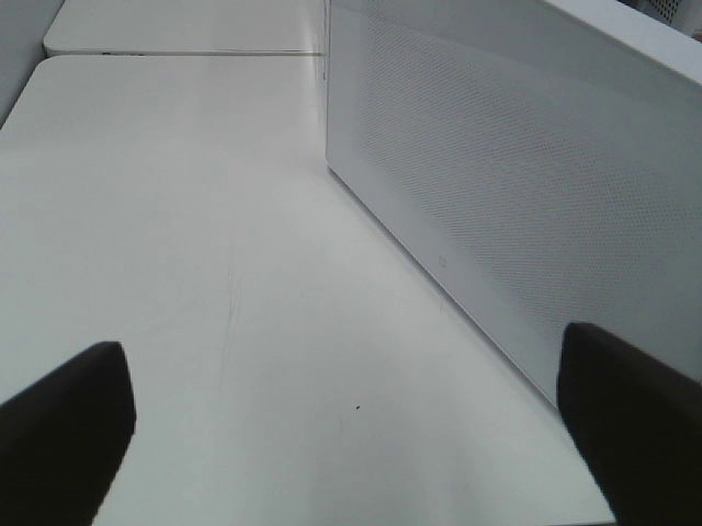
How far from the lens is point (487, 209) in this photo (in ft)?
1.191

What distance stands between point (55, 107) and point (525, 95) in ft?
1.758

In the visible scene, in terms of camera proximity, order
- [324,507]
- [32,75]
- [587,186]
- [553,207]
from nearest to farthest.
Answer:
[587,186] < [553,207] < [324,507] < [32,75]

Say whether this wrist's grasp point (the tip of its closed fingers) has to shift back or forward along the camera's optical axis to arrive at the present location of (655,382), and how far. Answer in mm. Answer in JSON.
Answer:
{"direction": "back", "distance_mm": 30}

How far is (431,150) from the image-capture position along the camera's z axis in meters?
0.391

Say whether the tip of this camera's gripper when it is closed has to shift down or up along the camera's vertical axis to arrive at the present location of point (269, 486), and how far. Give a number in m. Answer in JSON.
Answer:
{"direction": "down", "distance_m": 0.125}

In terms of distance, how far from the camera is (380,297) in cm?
44.8

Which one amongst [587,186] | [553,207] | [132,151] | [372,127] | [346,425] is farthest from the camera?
[132,151]

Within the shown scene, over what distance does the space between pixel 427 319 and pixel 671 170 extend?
0.753 feet

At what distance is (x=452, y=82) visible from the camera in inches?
13.57

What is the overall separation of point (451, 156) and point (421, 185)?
2.01 inches

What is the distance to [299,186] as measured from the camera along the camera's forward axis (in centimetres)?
53.7

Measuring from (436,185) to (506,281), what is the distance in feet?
0.283

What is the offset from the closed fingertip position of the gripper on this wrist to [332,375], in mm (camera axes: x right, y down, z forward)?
(-12, 69, 279)

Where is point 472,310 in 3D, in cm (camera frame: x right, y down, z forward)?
(9.8, 5.7, 43.3)

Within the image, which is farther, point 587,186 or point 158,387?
point 158,387

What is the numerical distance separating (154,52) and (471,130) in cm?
51.1

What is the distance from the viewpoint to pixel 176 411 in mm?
378

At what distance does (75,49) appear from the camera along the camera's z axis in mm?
696

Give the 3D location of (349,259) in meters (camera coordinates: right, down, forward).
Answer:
(0.000, 0.018, 0.475)

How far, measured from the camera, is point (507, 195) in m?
0.342

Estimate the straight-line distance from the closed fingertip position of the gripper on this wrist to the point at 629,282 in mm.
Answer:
222

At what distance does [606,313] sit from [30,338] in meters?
0.402

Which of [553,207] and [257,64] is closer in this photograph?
[553,207]

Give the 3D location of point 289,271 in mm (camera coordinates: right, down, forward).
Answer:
(-52, 28, 465)

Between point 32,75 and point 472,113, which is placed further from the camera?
point 32,75

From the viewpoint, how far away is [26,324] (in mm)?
421
